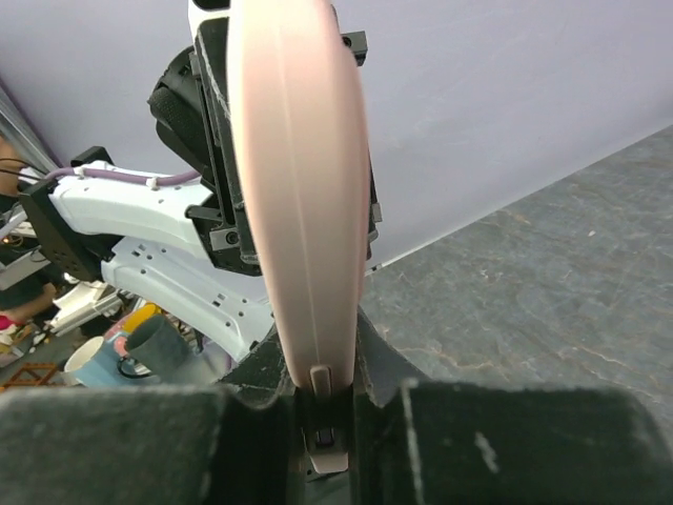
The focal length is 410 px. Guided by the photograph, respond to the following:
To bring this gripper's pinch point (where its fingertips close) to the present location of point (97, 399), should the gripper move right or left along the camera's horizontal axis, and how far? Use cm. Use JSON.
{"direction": "left", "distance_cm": 1.8}

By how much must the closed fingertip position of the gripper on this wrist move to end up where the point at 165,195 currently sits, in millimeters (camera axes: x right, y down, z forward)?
(-141, -70, 196)

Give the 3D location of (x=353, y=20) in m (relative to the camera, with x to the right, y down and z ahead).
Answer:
(0.028, -0.338, 0.593)

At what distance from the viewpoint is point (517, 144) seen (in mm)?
714

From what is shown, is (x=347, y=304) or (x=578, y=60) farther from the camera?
(x=578, y=60)

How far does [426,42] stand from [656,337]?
0.489m

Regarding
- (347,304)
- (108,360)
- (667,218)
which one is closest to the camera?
(347,304)

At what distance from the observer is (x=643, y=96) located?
2.266 feet

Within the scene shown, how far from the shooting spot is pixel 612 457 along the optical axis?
0.031 meters

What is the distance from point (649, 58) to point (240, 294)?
739 mm

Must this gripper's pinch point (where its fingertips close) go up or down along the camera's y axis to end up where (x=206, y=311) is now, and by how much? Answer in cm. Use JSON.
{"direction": "down", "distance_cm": 4.3}

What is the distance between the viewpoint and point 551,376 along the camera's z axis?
0.430 meters

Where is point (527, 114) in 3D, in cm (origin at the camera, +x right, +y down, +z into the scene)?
(32.5, -23.4, 68.8)

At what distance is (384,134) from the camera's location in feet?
2.250

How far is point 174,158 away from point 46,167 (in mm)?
188

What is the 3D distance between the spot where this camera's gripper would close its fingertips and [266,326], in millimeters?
327

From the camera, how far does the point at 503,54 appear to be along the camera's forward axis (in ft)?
2.084

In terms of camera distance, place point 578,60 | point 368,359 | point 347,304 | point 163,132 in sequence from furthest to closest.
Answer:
point 578,60
point 163,132
point 368,359
point 347,304

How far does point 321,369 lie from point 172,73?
0.235 m

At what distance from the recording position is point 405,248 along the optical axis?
31.67 inches

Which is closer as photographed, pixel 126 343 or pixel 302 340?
pixel 302 340

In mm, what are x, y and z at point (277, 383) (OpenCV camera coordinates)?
(-11, 25, 80)

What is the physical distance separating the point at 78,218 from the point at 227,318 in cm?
17.7

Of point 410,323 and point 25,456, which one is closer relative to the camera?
point 25,456

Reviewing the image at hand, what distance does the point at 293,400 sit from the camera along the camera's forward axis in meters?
0.076

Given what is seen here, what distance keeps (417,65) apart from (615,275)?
1.328 feet

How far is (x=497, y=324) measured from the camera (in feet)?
1.687
